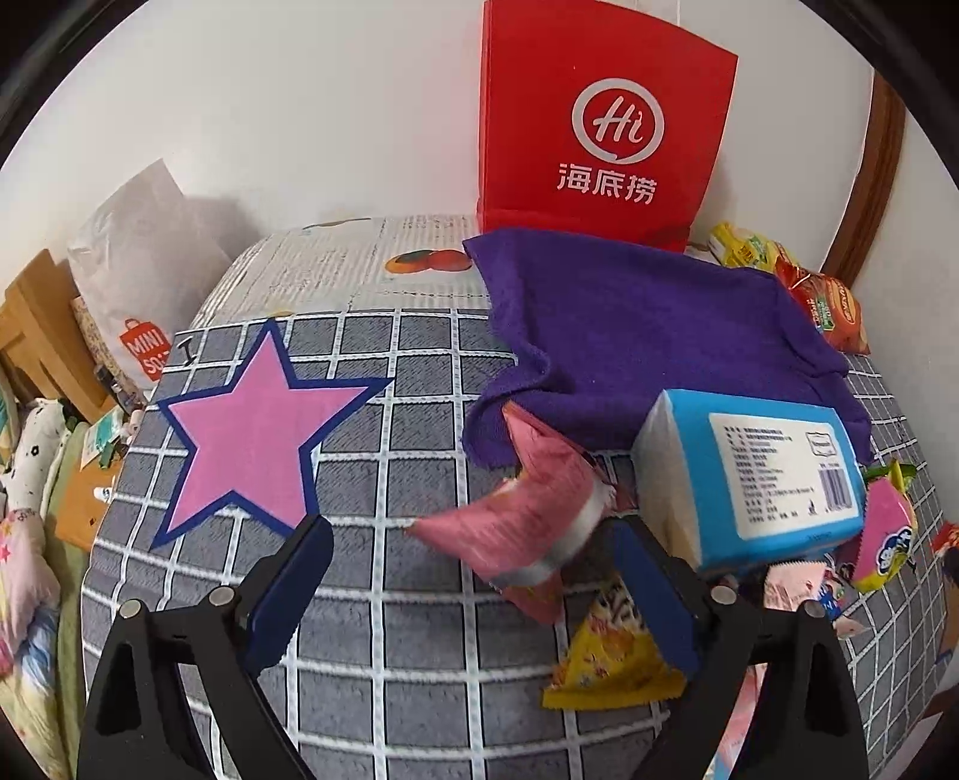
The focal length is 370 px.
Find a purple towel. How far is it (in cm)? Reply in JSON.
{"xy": [604, 323], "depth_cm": 27.3}
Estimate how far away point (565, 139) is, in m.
0.24
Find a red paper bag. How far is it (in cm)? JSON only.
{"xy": [570, 120], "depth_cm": 22.3}
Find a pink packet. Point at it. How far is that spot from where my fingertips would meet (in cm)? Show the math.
Where the fingertips would meet: pixel (472, 513), depth ≈ 13.1 cm
Pink packet: pixel (531, 526), depth ≈ 12.8 cm
Ahead = object depth − fingertip depth = 12.8 − 13.1 = -0.3 cm
Right of the fingertips ≈ 2.1 cm
Down from the fingertips ≈ 0.5 cm
Distance = √(ahead² + right² + down²) = √((-0.3)² + 2.1² + 0.5²) = 2.2 cm
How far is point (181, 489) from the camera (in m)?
0.18
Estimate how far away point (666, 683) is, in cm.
11.3
